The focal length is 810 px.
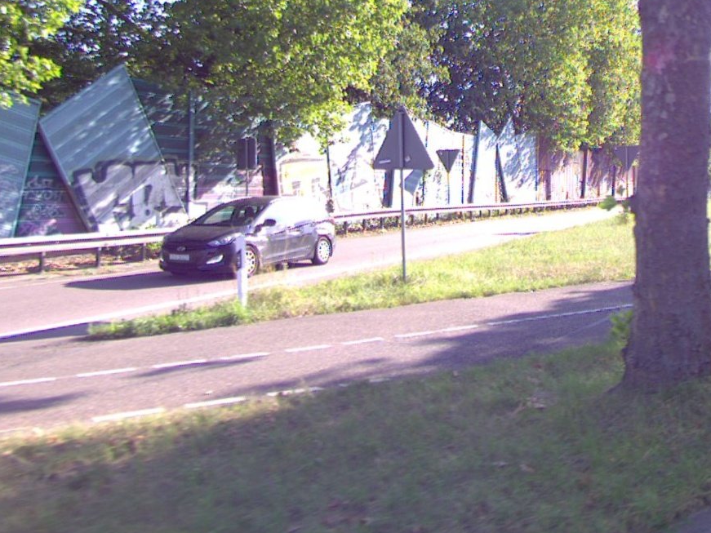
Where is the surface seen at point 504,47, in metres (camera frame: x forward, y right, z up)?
(45.92, 8.74, 12.28)

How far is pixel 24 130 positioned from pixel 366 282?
29.6 ft

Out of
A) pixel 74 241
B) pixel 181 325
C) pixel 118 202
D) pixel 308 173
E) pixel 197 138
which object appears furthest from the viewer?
pixel 308 173

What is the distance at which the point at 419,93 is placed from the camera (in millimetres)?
36994

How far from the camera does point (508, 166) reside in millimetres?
45024

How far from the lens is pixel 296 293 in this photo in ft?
38.8

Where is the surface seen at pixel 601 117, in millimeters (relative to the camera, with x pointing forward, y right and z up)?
(55884, 17567, 10187)

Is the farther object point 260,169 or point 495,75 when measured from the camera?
point 495,75

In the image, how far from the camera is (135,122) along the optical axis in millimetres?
20414

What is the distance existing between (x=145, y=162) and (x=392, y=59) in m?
16.4

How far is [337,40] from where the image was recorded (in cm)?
2178

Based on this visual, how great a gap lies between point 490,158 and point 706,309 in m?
32.8

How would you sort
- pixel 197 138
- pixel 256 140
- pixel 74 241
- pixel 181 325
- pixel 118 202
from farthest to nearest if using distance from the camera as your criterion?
pixel 256 140 > pixel 197 138 > pixel 118 202 > pixel 74 241 > pixel 181 325

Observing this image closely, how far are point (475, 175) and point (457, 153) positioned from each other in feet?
7.96

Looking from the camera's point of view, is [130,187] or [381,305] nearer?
[381,305]

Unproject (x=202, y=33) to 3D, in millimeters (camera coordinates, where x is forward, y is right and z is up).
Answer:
(23157, -4324, 6403)

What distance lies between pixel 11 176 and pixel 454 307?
1099 cm

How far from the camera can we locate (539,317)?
32.5ft

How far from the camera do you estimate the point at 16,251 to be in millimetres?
18002

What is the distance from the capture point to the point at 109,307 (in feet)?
39.0

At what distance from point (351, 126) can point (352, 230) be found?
4.05 m

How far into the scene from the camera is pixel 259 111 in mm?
22845

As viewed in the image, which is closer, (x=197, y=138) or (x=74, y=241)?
(x=74, y=241)
